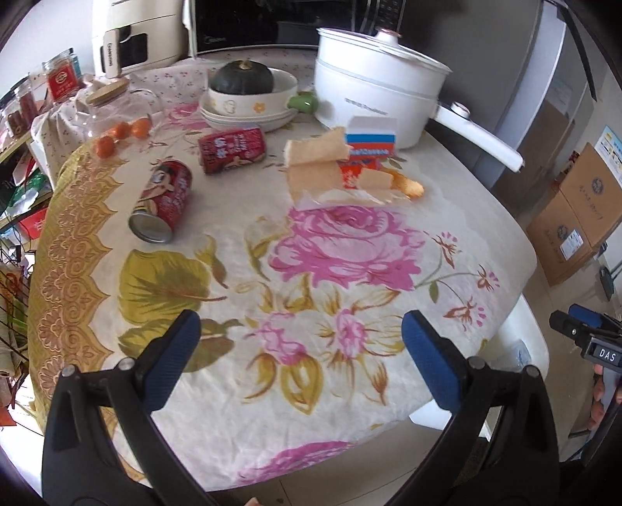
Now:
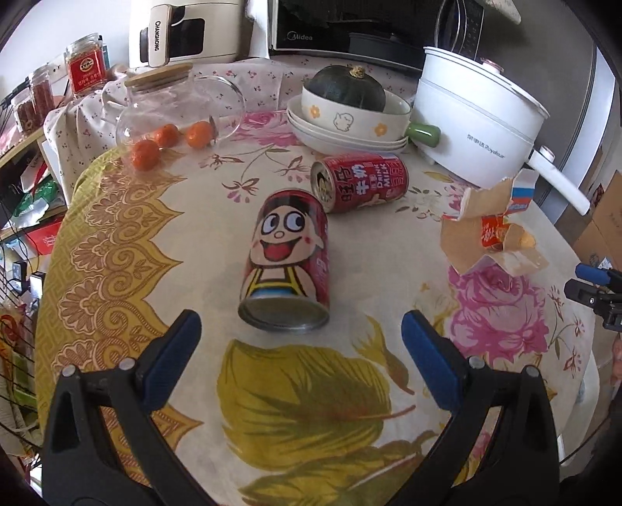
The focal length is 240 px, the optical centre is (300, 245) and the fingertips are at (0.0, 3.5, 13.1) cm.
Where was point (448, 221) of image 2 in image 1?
[291, 169]
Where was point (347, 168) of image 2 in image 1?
[211, 141]
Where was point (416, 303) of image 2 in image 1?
[249, 229]
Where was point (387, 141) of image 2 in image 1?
[266, 115]
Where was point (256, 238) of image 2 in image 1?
[142, 189]
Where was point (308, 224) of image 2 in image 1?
[166, 179]
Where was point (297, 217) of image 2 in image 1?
[162, 175]
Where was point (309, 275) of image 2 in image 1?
[156, 204]
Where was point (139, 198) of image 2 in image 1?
[100, 177]
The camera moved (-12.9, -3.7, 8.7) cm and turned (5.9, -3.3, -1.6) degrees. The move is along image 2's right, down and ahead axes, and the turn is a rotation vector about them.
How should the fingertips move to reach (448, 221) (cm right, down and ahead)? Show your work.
In image 1: (291, 169)
Lens distortion: too large to triangulate
Depth by eye ≈ 19.1 cm
Right of the camera ≈ 13.7 cm
Down from the camera ≈ -2.2 cm
Offset = (right, down, depth) - fingertips = (13.7, -2.2, 19.1) - (0.0, 3.5, 13.1) = (13.7, -5.7, 6.0) cm
Would closing now pinch that exact spot? no
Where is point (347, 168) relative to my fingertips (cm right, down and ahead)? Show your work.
In image 1: (211, 141)
Lens distortion: too large to triangulate
Depth by eye ≈ 19.1 cm
Right of the camera ≈ 3.9 cm
Down from the camera ≈ -6.4 cm
Offset = (right, down, depth) - fingertips = (3.9, -6.4, 19.1) - (0.0, 3.5, 13.1) = (3.9, -9.9, 6.0) cm
Would closing now pinch that exact spot? no
